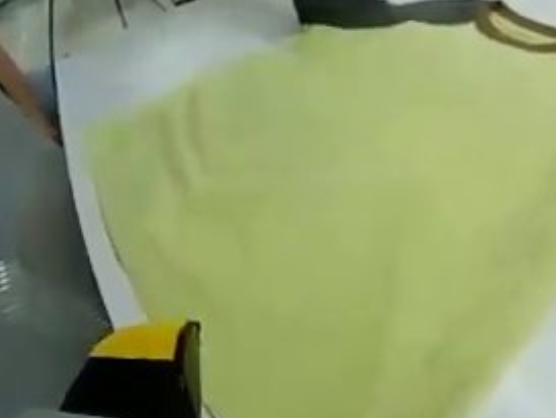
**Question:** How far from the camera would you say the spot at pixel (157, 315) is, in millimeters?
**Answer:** 224 mm

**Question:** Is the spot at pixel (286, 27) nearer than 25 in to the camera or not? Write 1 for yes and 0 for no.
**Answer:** 1

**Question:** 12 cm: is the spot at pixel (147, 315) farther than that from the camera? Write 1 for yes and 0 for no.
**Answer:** 1

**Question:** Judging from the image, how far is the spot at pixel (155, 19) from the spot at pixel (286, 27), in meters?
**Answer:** 0.267 m

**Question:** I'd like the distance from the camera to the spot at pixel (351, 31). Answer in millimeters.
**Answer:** 417 mm

